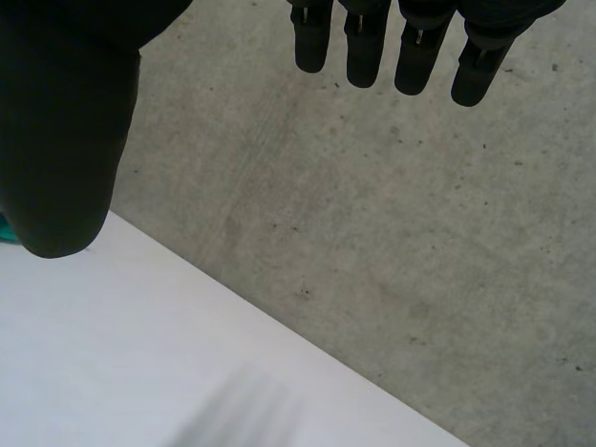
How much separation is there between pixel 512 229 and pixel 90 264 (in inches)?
25.87

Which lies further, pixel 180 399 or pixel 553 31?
pixel 553 31

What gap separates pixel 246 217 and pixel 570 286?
0.55 meters

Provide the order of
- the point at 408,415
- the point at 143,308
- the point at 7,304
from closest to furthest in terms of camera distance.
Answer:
the point at 7,304, the point at 143,308, the point at 408,415

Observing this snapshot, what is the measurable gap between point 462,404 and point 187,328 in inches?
18.91

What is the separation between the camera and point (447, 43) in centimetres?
61.1

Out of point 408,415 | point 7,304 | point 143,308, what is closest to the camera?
point 7,304

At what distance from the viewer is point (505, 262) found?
0.61m

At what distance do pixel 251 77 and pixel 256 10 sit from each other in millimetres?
121

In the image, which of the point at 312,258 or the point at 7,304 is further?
the point at 312,258

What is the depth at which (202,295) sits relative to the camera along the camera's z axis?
25.34 inches

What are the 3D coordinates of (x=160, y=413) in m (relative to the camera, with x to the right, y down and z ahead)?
(-0.136, 0.188, 0.369)

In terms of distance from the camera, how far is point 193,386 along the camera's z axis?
0.43 metres

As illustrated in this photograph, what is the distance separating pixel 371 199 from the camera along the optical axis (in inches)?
25.85

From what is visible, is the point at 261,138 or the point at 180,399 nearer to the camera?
the point at 180,399

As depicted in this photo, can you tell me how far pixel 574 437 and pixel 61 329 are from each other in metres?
0.76

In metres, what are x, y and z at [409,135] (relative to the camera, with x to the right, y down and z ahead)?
(0.187, -0.149, 0.635)

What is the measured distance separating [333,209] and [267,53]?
0.31m

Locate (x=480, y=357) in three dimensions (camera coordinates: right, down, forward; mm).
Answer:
(307, 225, 633)

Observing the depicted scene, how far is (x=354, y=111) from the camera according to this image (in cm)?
65.3

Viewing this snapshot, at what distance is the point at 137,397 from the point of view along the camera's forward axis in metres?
0.37

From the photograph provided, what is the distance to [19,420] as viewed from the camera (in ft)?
0.96

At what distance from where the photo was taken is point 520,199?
603mm
